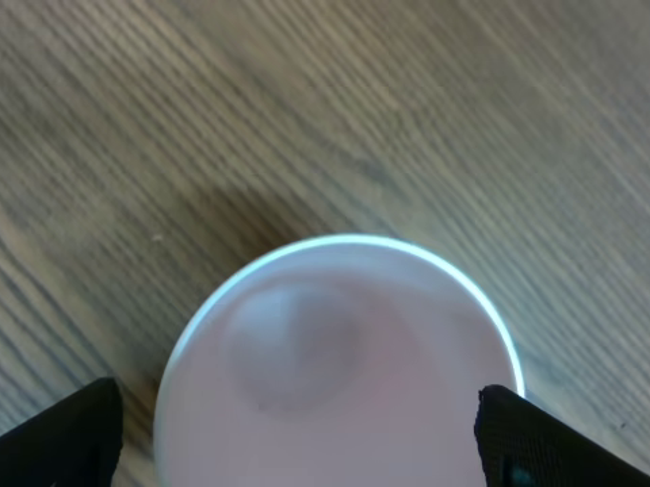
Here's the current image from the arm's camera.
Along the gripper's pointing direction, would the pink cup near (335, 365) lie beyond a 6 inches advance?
No.

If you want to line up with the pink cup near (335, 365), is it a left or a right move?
Right.

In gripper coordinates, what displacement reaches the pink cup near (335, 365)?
0.5 inches to the right, 1.7 inches down and 2.3 inches forward.

